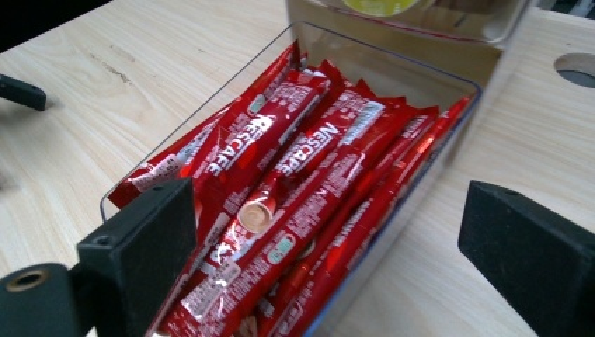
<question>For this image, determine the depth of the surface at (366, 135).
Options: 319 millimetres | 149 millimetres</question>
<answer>149 millimetres</answer>
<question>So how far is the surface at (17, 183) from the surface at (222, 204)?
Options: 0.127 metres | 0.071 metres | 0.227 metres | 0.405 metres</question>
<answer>0.227 metres</answer>
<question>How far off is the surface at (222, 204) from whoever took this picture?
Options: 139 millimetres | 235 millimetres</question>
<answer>139 millimetres</answer>
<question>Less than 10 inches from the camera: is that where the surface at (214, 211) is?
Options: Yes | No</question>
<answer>Yes</answer>
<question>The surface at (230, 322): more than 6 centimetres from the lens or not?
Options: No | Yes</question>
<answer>Yes</answer>
